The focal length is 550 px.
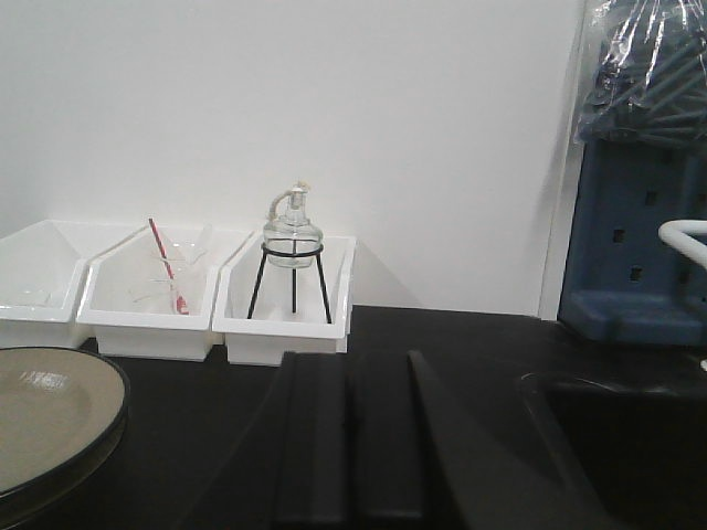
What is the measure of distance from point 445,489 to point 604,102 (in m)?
0.710

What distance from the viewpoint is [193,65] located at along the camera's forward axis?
30.62 inches

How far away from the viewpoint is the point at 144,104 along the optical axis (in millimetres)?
795

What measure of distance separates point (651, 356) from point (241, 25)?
0.709m

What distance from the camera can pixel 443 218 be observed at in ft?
2.700

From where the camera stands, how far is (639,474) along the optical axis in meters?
0.516

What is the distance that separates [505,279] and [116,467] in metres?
0.587

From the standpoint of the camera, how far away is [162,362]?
2.173 feet

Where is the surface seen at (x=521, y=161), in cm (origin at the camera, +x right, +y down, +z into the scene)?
(24.2, -12.3, 79.5)

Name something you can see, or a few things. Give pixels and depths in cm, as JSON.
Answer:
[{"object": "recessed sink basin", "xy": [619, 441], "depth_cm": 56.1}]

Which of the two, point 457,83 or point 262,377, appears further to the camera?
point 457,83

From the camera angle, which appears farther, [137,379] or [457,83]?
[457,83]

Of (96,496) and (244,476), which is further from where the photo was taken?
(96,496)

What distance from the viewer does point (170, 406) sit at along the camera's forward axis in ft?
1.890

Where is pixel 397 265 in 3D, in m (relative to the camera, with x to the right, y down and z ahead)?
(0.067, 0.029, 0.847)

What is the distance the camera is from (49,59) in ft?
2.569

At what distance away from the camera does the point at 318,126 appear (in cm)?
79.4

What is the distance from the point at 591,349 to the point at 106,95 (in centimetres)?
76.5
